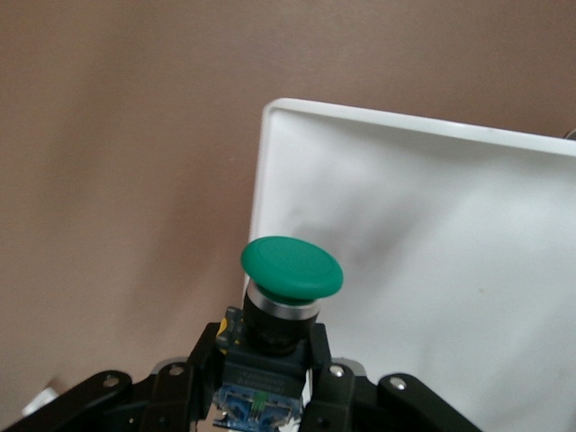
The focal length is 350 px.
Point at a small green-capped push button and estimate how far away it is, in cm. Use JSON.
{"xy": [294, 270], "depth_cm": 12.7}
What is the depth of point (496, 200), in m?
0.22
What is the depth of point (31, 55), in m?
0.25
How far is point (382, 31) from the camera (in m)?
0.23
